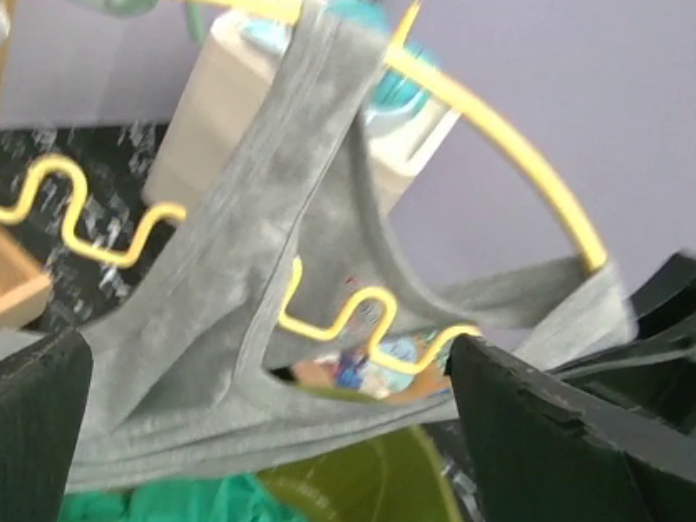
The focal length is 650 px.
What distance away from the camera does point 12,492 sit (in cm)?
10.0

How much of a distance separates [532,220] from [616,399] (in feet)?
1.998

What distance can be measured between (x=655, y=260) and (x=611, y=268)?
565 millimetres

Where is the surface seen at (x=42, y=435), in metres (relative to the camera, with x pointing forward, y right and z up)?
(0.113, -0.055, -0.032)

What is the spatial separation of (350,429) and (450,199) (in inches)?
27.65

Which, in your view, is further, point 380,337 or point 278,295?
point 380,337

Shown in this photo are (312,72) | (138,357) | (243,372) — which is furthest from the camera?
(243,372)

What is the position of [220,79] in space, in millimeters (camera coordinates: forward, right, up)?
(697, -139, 197)

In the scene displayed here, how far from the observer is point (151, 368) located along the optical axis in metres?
0.264

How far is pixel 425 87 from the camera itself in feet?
0.833

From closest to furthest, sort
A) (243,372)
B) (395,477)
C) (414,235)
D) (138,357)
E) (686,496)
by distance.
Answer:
1. (686,496)
2. (138,357)
3. (243,372)
4. (395,477)
5. (414,235)

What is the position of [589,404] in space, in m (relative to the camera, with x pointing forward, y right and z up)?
(0.108, 0.038, -0.023)

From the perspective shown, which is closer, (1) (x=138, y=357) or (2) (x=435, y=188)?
(1) (x=138, y=357)

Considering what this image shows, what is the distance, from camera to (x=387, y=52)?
24.1cm

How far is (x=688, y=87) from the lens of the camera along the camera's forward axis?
0.759 metres

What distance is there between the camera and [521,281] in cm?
31.9

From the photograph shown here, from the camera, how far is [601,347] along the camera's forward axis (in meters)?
0.323

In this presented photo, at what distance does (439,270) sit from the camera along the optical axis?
3.345 feet

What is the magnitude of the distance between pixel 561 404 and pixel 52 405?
90 mm

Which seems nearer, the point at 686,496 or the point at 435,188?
the point at 686,496

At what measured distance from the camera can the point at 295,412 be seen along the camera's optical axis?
313mm

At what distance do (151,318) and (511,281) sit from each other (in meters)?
0.169

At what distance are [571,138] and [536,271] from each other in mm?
591
